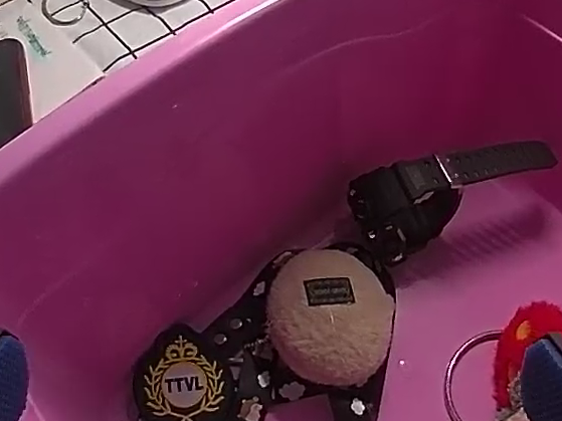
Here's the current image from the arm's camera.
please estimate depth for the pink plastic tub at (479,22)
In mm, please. ~340 mm
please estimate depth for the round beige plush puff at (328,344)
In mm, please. ~294 mm
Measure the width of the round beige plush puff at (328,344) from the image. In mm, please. ~65 mm
